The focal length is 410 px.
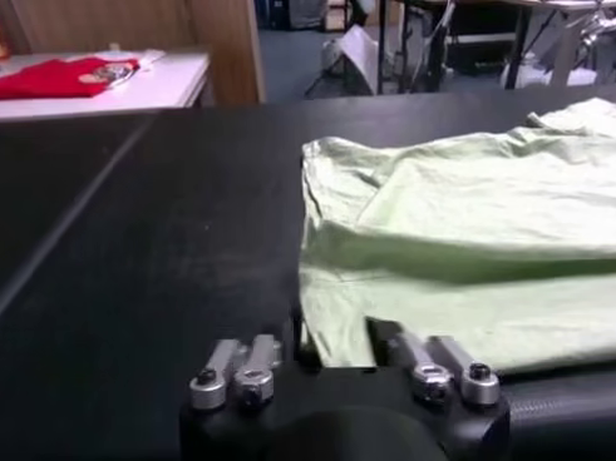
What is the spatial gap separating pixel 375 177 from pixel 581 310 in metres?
0.224

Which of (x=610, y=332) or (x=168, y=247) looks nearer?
(x=610, y=332)

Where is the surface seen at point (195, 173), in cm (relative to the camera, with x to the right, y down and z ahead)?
(-13.2, -6.7, 48.4)

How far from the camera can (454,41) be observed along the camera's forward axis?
377.3 cm

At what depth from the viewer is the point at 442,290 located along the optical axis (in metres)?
0.288

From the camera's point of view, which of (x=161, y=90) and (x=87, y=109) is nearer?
(x=87, y=109)

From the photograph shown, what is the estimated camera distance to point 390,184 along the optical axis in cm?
40.4

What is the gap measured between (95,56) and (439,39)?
5.756ft

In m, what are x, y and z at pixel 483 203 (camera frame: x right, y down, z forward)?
(0.164, -0.025, 0.381)

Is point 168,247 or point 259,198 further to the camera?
point 259,198

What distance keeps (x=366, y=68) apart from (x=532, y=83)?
120.4cm

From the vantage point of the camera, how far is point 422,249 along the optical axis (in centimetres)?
29.8

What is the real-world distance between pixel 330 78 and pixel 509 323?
12.482 feet

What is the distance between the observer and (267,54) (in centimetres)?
471.9

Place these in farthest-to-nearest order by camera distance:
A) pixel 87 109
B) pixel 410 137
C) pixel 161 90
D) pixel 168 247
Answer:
pixel 161 90 > pixel 87 109 > pixel 410 137 > pixel 168 247

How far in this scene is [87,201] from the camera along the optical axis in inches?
17.35

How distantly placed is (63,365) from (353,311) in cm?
18.8

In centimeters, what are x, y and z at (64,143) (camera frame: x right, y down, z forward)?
(-34.3, -12.3, 58.2)

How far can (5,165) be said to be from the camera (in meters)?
0.527

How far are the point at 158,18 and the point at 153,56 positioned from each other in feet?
1.330

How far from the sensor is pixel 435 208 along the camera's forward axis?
14.81 inches

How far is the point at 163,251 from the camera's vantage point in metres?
0.357

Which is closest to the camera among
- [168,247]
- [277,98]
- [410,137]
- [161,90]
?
[168,247]
